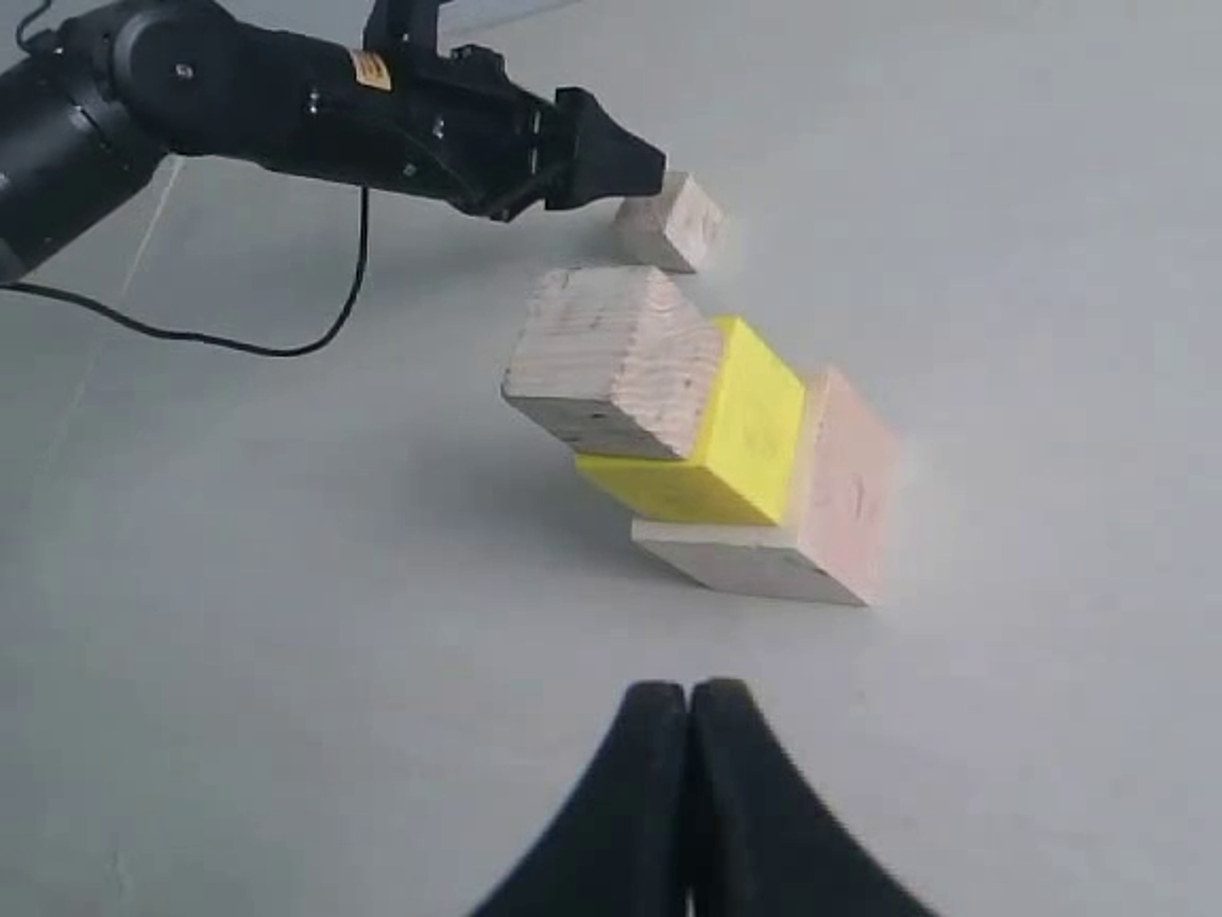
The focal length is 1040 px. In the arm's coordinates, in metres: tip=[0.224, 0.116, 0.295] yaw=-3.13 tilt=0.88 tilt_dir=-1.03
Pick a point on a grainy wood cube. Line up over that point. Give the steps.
Grainy wood cube: at (616, 361)
Going straight down, the gripper lands at: (1130, 850)
Gap right in the picture ~ -0.103 m
Gap up in the picture ~ 0.137 m
Picture right, in the arm's axes = (cos(yaw), sin(yaw)) = (cos(-3.13), sin(-3.13)) = (-1.000, -0.012)
Picture up, in the arm's axes = (-sin(yaw), cos(yaw)) = (0.012, -1.000)
Move = gap right * picture right + gap up * picture up = -0.103 * (-1.000, -0.012) + 0.137 * (0.012, -1.000) = (0.105, -0.136) m
Target = tip + move = (0.224, 0.116) + (0.105, -0.136) = (0.329, -0.020) m
Length of the move = sqrt(0.105**2 + (-0.136)**2) = 0.172 m
Already lined up (within 0.02 m)? 0.172 >= 0.02, so no
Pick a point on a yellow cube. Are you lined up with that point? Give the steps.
Yellow cube: at (732, 478)
Going straight down, the gripper lands at: (1130, 850)
Gap right in the picture ~ -0.097 m
Gap up in the picture ~ 0.119 m
Picture right, in the arm's axes = (cos(yaw), sin(yaw)) = (cos(-3.13), sin(-3.13)) = (-1.000, -0.012)
Picture up, in the arm's axes = (-sin(yaw), cos(yaw)) = (0.012, -1.000)
Move = gap right * picture right + gap up * picture up = -0.097 * (-1.000, -0.012) + 0.119 * (0.012, -1.000) = (0.098, -0.118) m
Target = tip + move = (0.224, 0.116) + (0.098, -0.118) = (0.322, -0.002) m
Length of the move = sqrt(0.098**2 + (-0.118)**2) = 0.153 m
Lined up (within 0.02 m)? 0.153 >= 0.02, so no
